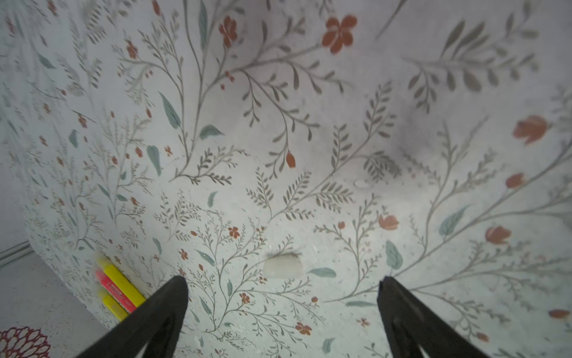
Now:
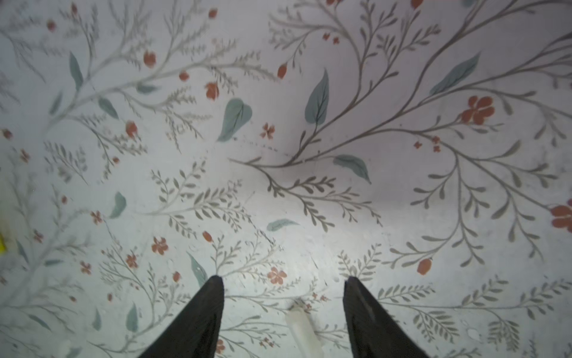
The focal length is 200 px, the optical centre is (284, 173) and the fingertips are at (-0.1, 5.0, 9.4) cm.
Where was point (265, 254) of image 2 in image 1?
[219, 223]
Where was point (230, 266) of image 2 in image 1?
[213, 243]
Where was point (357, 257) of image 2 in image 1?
[256, 187]
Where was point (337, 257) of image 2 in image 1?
[247, 195]
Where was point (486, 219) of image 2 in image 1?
[293, 93]
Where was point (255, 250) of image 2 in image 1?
[214, 223]
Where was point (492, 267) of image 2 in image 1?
[326, 122]
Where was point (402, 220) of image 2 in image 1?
[255, 141]
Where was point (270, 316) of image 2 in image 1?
[251, 261]
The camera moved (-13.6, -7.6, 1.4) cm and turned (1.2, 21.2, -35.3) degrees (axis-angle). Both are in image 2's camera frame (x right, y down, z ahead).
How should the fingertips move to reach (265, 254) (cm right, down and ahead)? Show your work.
Match in image 1: (219, 223)
Lens distortion: small
Corrected for the turn = (219, 223) rotated by (-1.2, -21.2, 35.3) degrees = (100, 155)
Parallax in x = 100 − 265 = -165 px
Pixels from centre = 100 − 284 = -184 px
Depth = (focal length × move right − pixels from centre × move ahead) ÷ parallax = (200 × (-13.6) − (-184) × 1.4) ÷ (-165) = (-2720 − (-257.6)) ÷ (-165) = -2462.4 ÷ (-165) = 14.9 cm
Right of the camera ≈ -1.4 cm
Down from the camera ≈ 5.6 cm
Offset = (right, down, depth) − fingertips = (-1.4, 5.6, 14.9) − (-0.1, 5.0, 9.4) = (-1.3, 0.6, 5.5) cm
Is that point where the fingertips would close? no
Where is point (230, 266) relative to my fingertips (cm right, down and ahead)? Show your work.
Match in image 1: (213, 243)
Lens distortion: small
Corrected for the turn = (213, 243) rotated by (-1.2, -21.2, 35.3) degrees = (74, 172)
Parallax in x = 74 − 230 = -156 px
Pixels from centre = 74 − 284 = -210 px
Depth = (focal length × move right − pixels from centre × move ahead) ÷ parallax = (200 × (-13.6) − (-210) × 1.4) ÷ (-156) = (-2720 − (-294)) ÷ (-156) = -2426 ÷ (-156) = 15.6 cm
Right of the camera ≈ -4.2 cm
Down from the camera ≈ 6.7 cm
Offset = (right, down, depth) − fingertips = (-4.2, 6.7, 15.6) − (-0.1, 5.0, 9.4) = (-4.1, 1.7, 6.2) cm
Is that point where the fingertips would close? no
